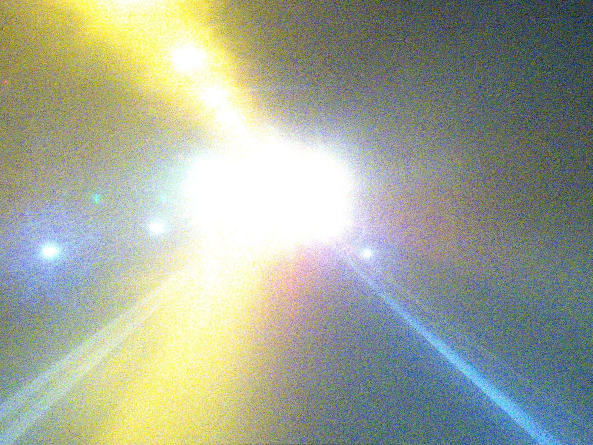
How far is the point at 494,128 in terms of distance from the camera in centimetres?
2107

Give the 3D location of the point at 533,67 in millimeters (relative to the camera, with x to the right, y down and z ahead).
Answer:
(3197, -2080, 17171)

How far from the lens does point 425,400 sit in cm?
970

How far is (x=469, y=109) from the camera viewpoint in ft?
76.8

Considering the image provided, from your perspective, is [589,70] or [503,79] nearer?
[589,70]

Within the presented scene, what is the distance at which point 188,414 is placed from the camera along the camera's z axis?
904 centimetres

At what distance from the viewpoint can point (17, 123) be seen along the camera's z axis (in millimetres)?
31690

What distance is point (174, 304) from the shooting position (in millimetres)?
17993

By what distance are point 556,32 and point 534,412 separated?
7.41 meters

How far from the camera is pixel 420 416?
8955mm

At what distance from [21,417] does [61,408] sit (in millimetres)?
508

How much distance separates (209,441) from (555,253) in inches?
358

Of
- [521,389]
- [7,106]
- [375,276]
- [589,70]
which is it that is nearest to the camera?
[521,389]

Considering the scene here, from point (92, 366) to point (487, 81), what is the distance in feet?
37.1

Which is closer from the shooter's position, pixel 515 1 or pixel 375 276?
pixel 515 1

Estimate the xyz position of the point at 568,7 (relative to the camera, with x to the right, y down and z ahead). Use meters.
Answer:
(3.09, -2.43, 14.47)

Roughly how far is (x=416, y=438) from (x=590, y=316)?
20.5 ft

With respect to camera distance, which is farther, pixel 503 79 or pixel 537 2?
pixel 503 79

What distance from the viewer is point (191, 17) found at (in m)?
25.2

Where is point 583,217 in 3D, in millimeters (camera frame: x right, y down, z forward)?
(3345, -63, 14835)

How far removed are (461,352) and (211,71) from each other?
24.3 meters

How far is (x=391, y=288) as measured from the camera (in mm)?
21037

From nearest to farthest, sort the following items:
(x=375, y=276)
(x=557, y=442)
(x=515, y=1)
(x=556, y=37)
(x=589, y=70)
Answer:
(x=557, y=442)
(x=589, y=70)
(x=556, y=37)
(x=515, y=1)
(x=375, y=276)
